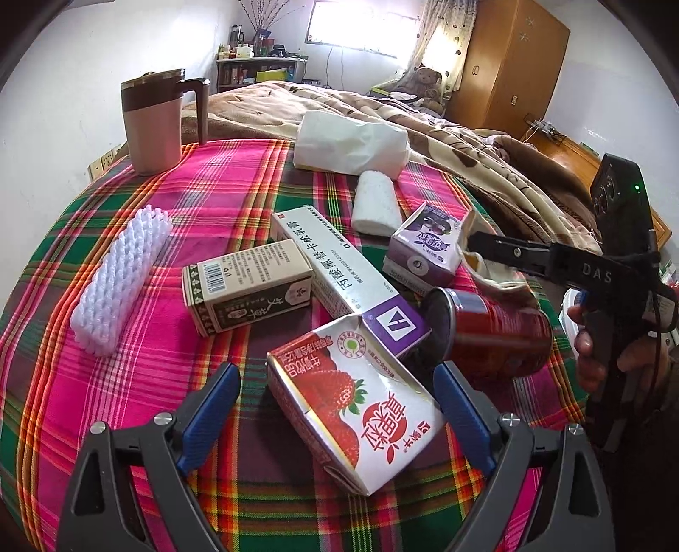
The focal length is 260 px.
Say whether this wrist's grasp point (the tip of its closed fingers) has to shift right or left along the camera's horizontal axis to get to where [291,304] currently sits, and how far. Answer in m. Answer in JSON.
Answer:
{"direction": "left", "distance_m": 0.026}

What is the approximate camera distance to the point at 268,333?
14.7 cm

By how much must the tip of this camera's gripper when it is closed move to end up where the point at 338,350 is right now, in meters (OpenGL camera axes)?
(0.001, 0.010, 0.021)

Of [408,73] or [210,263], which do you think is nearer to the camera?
[210,263]

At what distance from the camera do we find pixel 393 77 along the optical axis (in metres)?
1.715

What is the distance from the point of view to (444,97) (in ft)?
5.941

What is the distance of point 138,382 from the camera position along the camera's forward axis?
109 millimetres

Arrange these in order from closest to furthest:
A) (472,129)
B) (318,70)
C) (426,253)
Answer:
1. (426,253)
2. (472,129)
3. (318,70)

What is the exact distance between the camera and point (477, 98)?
1.426 meters

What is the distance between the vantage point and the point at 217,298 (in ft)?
0.397

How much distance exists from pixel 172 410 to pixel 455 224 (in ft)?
0.765

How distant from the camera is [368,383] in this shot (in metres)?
0.102

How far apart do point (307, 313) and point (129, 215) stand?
20.7cm

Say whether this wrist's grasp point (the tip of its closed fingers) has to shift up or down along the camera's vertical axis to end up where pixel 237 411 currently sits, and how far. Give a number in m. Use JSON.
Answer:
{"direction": "down", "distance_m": 0.024}

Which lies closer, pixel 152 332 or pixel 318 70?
pixel 152 332

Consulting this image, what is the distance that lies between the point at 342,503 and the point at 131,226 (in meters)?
0.207

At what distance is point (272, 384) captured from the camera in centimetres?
11.2

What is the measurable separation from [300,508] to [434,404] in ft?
0.258

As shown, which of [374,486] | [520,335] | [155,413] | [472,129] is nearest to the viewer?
[374,486]

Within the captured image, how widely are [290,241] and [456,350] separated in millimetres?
112

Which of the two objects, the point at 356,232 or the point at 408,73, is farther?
the point at 408,73

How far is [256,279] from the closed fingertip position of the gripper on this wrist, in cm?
5.9

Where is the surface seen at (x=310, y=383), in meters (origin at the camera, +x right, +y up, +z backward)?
(-0.010, -0.035, -0.098)

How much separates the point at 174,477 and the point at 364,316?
0.116 metres

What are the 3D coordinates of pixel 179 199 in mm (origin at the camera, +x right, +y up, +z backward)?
(-155, 93, -214)

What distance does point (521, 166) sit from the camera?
0.867m

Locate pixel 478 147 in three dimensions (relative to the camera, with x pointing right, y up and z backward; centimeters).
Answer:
(55.3, 56.8, -79.1)
